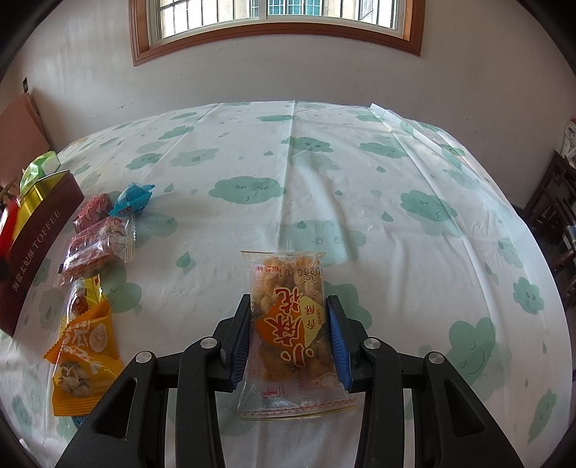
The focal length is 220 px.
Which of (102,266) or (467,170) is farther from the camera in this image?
(467,170)

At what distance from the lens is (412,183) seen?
222mm

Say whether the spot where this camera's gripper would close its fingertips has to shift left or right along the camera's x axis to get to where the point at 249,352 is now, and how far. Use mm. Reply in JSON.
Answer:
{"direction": "left", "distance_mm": 21}

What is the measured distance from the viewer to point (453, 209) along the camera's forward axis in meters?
0.197

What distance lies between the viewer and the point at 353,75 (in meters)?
0.814

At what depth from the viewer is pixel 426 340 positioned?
11.3cm

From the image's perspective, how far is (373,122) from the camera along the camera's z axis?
0.357 m

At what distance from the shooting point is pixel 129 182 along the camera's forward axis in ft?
0.744

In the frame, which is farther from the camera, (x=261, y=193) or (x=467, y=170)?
(x=467, y=170)

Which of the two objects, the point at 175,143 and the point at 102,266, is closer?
the point at 102,266

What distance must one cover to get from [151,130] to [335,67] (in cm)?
91.0

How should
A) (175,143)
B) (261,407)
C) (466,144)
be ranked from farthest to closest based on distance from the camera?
1. (466,144)
2. (175,143)
3. (261,407)

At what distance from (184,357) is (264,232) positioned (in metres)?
0.118

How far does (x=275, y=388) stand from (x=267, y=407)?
1.3 cm

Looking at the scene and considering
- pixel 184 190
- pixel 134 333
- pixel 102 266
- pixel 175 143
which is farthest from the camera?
pixel 175 143

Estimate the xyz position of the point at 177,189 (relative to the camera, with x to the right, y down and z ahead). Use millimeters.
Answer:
(-117, -57, 209)

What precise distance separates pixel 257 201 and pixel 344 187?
0.086 m

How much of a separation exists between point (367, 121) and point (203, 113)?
0.341 m

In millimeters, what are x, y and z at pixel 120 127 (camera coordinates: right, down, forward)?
(-483, -336, 434)

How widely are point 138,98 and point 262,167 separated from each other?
4.580 feet

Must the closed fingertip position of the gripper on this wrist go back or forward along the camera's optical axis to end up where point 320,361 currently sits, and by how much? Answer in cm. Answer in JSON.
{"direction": "back", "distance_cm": 3.1}

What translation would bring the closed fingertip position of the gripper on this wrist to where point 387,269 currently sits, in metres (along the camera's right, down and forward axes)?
(0.070, -0.018, 0.020)

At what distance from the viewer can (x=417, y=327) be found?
0.392 feet

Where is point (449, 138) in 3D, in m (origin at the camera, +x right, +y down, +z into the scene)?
(0.368, -0.244, 0.367)

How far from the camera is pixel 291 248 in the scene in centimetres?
16.1

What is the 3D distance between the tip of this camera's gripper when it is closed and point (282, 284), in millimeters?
20

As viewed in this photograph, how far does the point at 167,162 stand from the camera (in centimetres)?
25.1
